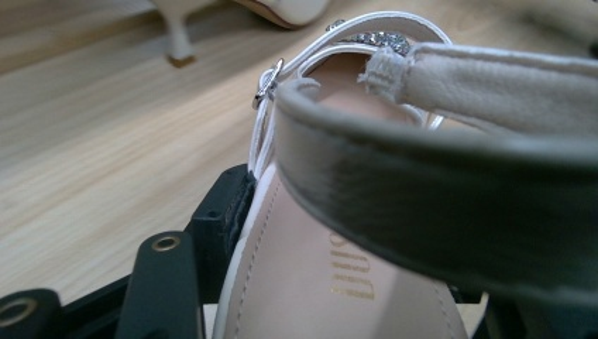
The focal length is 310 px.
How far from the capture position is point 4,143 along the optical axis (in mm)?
169

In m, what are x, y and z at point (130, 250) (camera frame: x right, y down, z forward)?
(-0.081, 0.039, 0.145)

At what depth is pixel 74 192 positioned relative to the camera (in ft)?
0.519

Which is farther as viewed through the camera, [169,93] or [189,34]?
[189,34]

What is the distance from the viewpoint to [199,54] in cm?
23.3

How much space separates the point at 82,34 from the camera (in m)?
0.221

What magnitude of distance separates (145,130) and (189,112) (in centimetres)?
2.9

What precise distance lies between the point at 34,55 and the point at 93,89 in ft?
0.172

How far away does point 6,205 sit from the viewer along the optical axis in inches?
5.91

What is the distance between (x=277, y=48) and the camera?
9.78 inches

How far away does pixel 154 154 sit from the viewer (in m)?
0.177

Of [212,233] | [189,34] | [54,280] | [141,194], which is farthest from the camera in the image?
[189,34]

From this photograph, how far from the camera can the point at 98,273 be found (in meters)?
0.138

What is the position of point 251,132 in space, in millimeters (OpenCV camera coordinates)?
(-30, -24, 196)

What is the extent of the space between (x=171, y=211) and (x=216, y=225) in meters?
0.101

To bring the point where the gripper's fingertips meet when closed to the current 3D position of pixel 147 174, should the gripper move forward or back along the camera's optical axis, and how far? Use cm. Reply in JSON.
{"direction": "forward", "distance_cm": 5.6}

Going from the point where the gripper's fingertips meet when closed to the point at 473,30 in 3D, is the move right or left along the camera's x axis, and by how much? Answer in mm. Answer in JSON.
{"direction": "right", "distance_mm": 166}

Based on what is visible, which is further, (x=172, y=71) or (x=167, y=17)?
(x=172, y=71)

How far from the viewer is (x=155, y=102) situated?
7.89 inches

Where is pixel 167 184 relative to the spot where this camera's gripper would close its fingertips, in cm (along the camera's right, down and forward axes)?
(-8.2, 0.1, 5.4)

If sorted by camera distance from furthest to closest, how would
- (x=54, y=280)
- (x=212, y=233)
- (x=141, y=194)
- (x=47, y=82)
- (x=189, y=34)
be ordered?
1. (x=189, y=34)
2. (x=47, y=82)
3. (x=141, y=194)
4. (x=54, y=280)
5. (x=212, y=233)

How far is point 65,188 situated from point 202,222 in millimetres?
134

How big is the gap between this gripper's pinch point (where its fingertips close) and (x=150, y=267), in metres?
0.067

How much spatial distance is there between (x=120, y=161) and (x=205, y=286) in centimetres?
13.3

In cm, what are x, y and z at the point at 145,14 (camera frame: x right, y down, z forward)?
(-12.5, -12.6, 24.7)

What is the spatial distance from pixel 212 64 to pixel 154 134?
75 mm

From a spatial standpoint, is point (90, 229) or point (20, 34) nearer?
point (90, 229)
